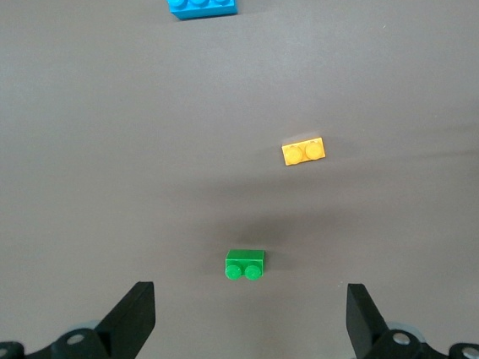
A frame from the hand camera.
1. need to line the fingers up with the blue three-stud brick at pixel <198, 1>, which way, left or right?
Left
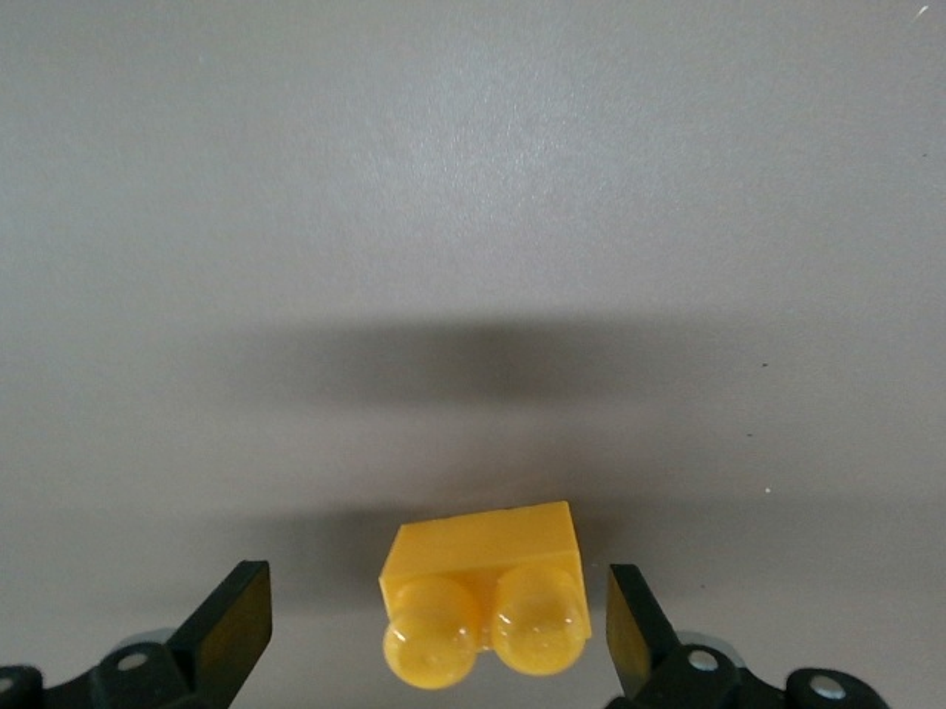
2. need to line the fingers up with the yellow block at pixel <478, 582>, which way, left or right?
Right
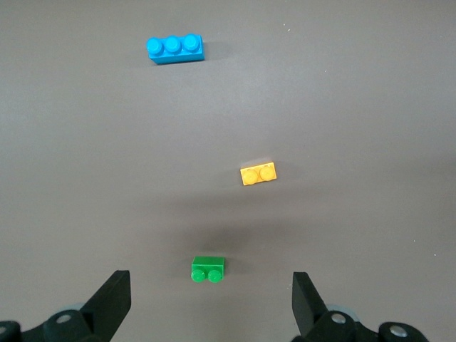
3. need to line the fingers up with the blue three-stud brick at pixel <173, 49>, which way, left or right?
Left
